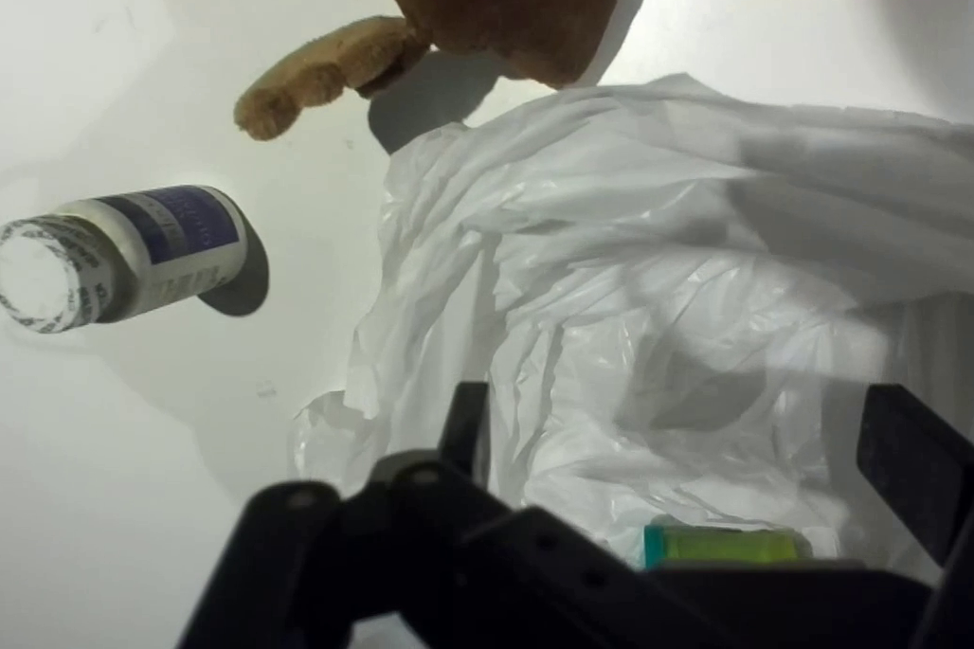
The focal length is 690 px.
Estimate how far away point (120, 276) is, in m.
0.244
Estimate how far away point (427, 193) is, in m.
0.232
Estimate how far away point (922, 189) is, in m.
0.222
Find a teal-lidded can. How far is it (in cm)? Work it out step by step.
Pixel: (725, 544)
Edge pixels: (645, 546), (805, 541)
Size in pixels = sqrt((805 - 645)^2 + (546 - 541)^2) = 160 px
Physical size: about 6.2 cm
Distance from the camera = focal length * physical size / size in pixels = 690 * 6.2 / 160 = 26.7 cm
